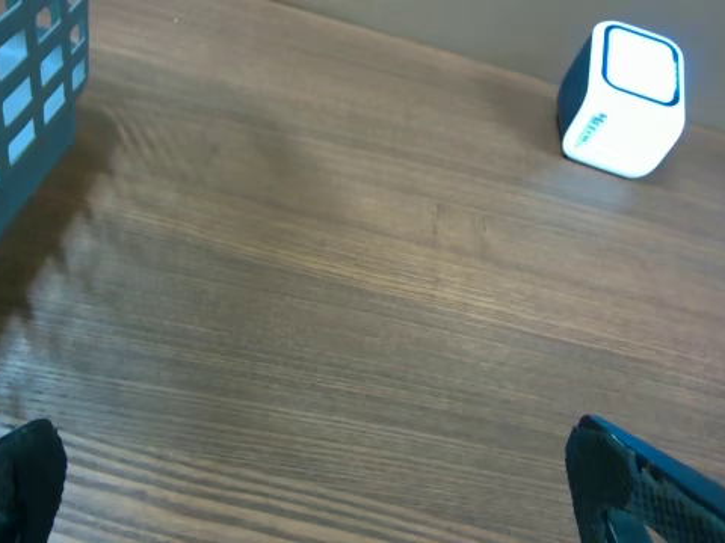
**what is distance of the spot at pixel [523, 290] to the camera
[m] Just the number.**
0.334

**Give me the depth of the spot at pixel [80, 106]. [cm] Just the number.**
33.6

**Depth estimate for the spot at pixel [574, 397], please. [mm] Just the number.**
288

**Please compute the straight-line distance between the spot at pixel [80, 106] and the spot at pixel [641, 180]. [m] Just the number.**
0.486

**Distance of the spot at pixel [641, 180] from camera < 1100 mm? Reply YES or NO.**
YES

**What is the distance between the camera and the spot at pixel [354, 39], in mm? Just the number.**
519

